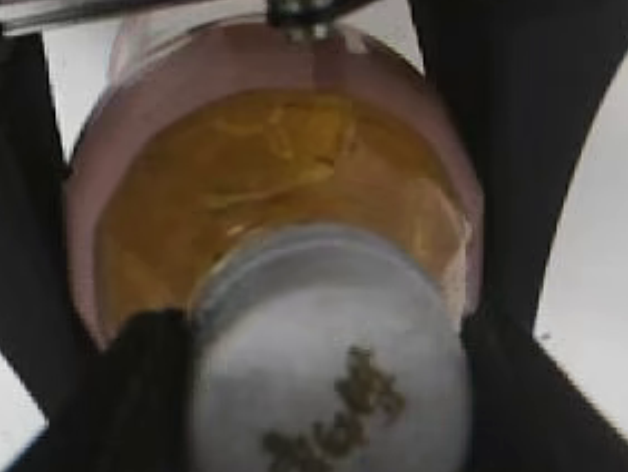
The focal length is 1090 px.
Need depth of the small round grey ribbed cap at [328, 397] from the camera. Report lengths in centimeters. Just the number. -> 10.4
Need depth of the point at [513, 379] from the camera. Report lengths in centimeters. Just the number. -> 10.1
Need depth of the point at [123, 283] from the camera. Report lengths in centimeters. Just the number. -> 13.7
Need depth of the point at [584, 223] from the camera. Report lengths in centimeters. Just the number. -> 34.2
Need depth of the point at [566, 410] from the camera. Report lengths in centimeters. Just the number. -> 9.5
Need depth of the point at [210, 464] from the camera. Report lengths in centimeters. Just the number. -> 10.7
